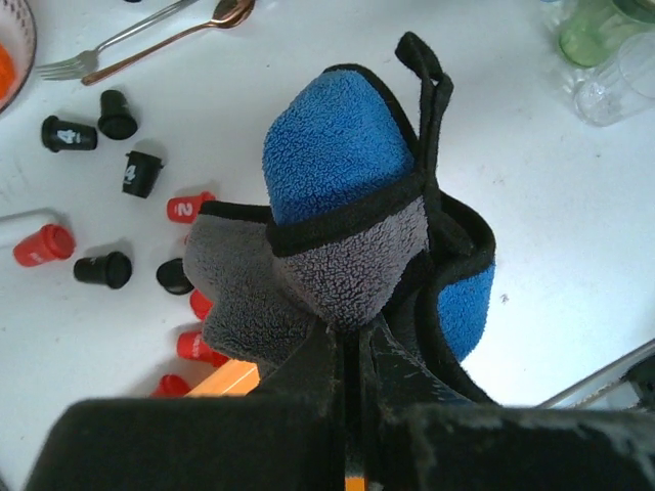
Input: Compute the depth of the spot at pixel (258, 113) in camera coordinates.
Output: The spot at pixel (258, 113) sits about 44.0 centimetres away.
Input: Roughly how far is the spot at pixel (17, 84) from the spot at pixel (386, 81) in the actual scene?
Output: Somewhere around 38.4 centimetres.
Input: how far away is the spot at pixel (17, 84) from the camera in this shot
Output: About 40.0 centimetres.
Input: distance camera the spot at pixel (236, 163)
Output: 42.8 centimetres or so.
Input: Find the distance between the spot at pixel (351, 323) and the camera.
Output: It's roughly 11.5 centimetres from the lens.
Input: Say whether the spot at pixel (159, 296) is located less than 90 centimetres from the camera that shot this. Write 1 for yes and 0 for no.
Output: 1
